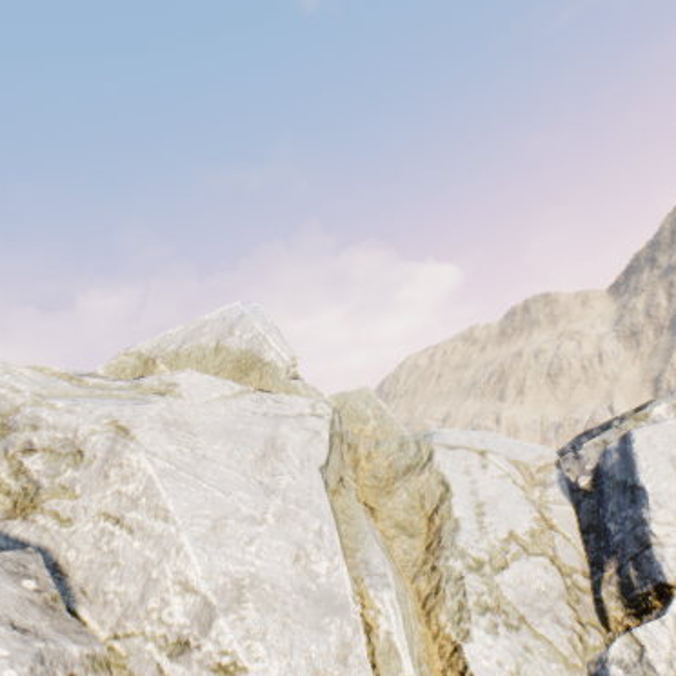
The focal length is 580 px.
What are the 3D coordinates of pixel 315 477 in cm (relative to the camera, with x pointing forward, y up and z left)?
(986, -226, 40)

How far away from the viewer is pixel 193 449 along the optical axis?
917cm

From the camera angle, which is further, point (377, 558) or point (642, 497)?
point (642, 497)

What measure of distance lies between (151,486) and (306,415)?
370 cm

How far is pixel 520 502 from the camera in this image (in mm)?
11557

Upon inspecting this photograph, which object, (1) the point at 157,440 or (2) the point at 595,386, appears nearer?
(1) the point at 157,440

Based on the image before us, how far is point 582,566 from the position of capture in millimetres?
10791

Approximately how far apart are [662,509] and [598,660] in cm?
253

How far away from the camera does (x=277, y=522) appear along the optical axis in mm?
8569

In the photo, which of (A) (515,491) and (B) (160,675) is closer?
(B) (160,675)

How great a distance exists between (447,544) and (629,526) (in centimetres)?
303

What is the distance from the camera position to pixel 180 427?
9.49m

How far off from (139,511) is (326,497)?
2.92m

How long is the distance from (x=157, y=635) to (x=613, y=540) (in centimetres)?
775

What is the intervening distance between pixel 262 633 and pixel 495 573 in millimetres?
4441

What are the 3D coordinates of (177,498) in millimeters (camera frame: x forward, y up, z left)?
(8147, -2175, 2224)

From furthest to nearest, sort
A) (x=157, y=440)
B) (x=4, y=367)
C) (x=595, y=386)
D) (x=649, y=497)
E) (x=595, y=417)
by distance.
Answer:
(x=595, y=386)
(x=595, y=417)
(x=4, y=367)
(x=649, y=497)
(x=157, y=440)

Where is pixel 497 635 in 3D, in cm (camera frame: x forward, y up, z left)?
(876, -417, -223)

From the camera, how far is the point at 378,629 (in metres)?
7.69

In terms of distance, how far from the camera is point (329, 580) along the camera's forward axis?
8.05 meters

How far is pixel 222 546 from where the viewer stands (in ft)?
25.5

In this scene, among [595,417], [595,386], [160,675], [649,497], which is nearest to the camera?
[160,675]

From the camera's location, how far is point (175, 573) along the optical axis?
7.36 meters
